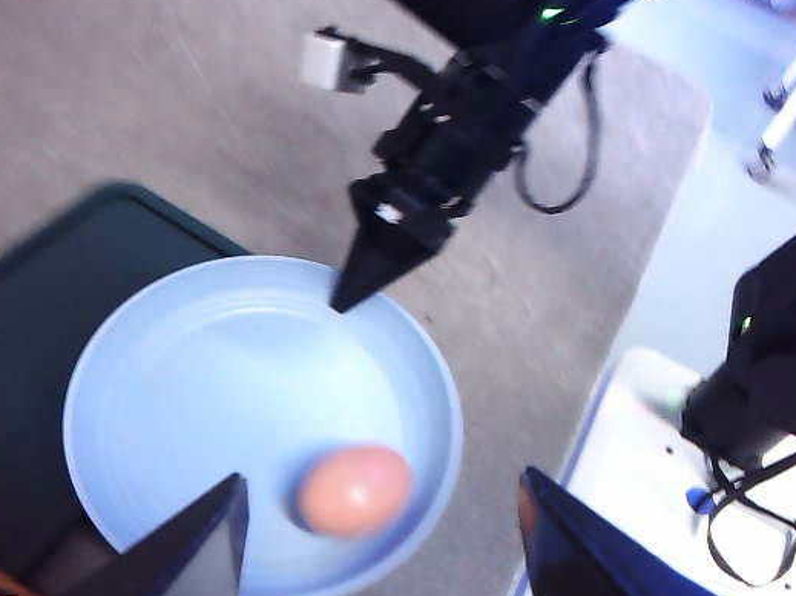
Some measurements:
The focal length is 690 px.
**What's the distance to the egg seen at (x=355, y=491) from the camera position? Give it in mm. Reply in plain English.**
The egg seen at (x=355, y=491) has a depth from the camera of 343 millimetres.

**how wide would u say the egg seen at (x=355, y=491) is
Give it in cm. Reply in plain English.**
The egg seen at (x=355, y=491) has a width of 5.7 centimetres.

